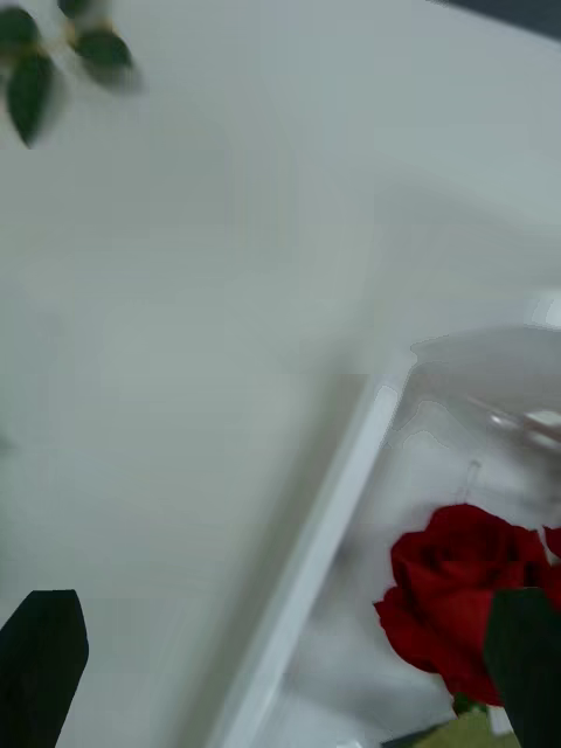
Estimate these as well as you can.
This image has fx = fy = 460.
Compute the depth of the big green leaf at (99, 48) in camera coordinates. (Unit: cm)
Roughly 28.2 cm from the viewpoint.
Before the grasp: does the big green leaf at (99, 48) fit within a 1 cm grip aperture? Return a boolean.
false
